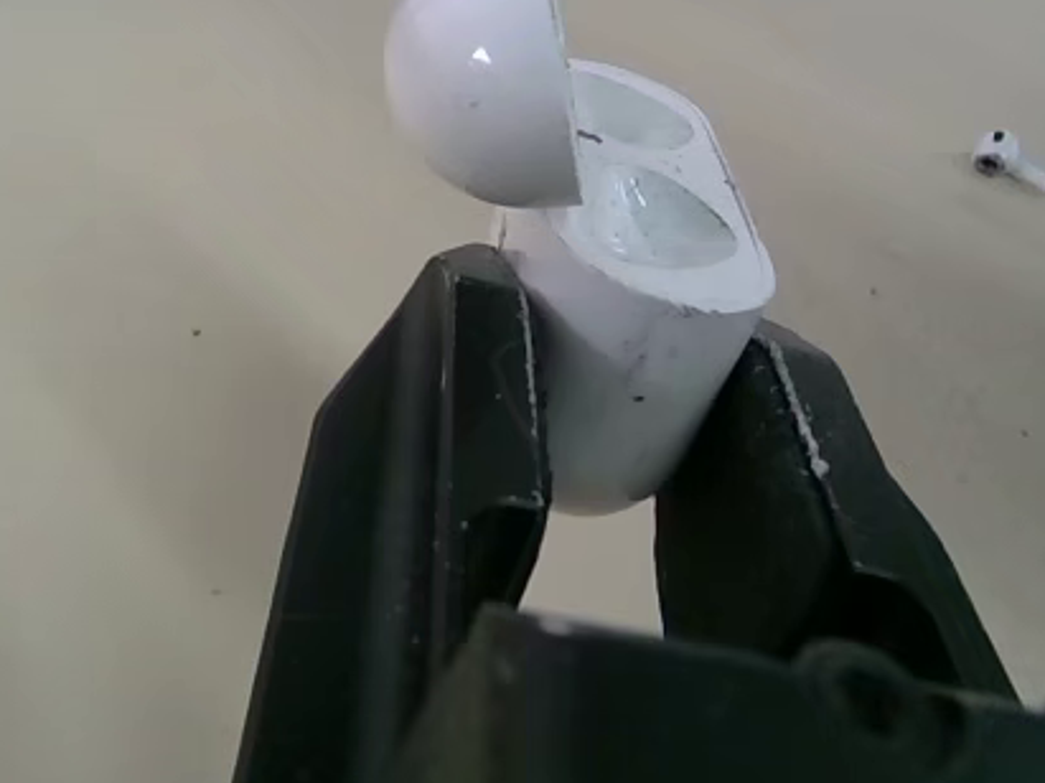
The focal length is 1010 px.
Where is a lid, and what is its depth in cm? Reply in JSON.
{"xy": [481, 92], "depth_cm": 6.3}
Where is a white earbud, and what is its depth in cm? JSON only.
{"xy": [1000, 156], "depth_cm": 35.3}
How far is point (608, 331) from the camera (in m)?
0.07
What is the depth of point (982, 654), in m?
0.06
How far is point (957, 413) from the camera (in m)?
0.23
